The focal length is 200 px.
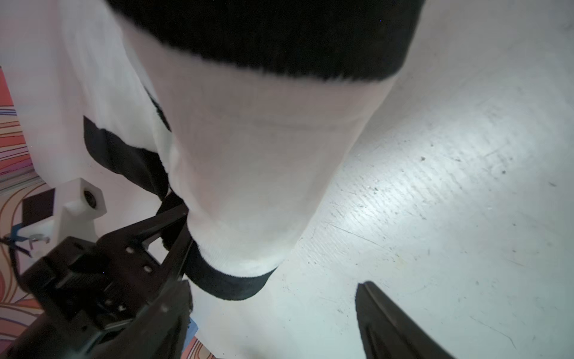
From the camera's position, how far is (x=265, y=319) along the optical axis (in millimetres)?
326

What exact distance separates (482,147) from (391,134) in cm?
4.6

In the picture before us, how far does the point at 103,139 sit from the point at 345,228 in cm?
27.6

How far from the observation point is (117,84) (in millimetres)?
186

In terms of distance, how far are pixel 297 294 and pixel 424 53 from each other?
25.3 cm

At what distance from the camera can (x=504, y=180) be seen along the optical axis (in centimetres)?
11.5

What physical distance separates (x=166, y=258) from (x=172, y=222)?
0.106 feet

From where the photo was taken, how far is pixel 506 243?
0.421 ft

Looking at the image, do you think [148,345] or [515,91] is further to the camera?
[515,91]

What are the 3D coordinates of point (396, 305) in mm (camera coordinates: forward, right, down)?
(73, 42, 43)

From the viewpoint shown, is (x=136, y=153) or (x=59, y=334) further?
(x=136, y=153)

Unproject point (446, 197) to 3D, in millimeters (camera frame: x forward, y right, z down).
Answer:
(132, 108, 11)

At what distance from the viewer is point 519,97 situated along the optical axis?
0.322 ft

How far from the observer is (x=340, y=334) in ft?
0.826

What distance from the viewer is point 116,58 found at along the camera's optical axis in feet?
0.570

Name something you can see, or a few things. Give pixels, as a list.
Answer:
- roll (254, 156)

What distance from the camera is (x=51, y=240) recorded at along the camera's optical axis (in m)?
0.172

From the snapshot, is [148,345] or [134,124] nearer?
[148,345]
